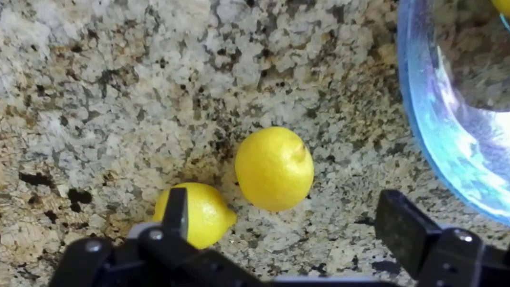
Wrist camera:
Fingers open to 9.8 cm. Is the lemon @ (275,166) narrow enough for them?
Yep

If the speckled granite @ (90,101) were picked up and set down at the lemon @ (275,166), which way would it have moved across the image: left or right?
right

Moving the speckled granite @ (90,101) toward the lemon @ (275,166): up or down, as seen in the picture?
down

